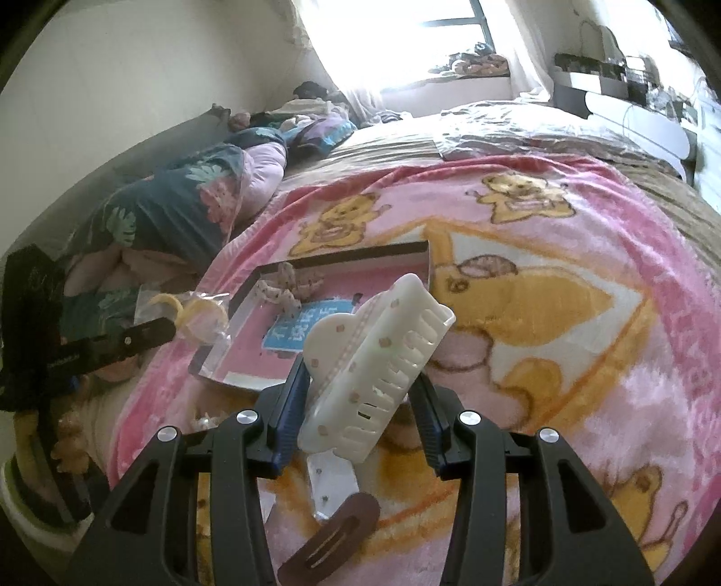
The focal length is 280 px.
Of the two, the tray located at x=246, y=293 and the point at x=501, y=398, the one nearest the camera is the point at x=501, y=398.
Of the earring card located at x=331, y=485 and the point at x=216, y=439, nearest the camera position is the point at x=216, y=439.
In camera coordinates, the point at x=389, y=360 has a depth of 92 millimetres.
